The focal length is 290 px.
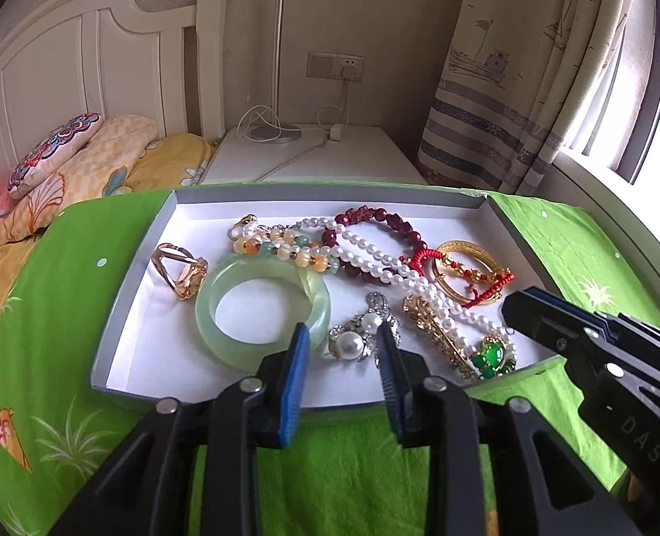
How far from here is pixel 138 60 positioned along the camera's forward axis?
0.54 m

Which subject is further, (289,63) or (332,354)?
(289,63)

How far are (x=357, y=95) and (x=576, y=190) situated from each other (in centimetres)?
69.9

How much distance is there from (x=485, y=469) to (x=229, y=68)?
3.242ft

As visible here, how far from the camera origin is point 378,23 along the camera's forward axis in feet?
2.02

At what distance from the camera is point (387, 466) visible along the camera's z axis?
112mm

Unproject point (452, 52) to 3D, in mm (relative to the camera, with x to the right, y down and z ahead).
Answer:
(303, -543, 516)

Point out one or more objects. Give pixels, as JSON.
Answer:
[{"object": "dark red faceted bead bracelet", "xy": [391, 221]}, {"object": "bright green printed cloth", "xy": [53, 327]}]

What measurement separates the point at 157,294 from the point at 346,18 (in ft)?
2.90

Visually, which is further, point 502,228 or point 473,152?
point 473,152

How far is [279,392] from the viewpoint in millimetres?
77

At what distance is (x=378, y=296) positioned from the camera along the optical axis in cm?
18.1

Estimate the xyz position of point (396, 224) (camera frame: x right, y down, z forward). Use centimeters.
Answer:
(5.3, -3.5, 22.4)

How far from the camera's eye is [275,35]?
56.5cm

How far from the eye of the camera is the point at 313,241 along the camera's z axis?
216 mm

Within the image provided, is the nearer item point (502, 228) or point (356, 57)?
point (502, 228)

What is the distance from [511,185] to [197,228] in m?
0.57

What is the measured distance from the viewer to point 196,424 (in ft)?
0.21
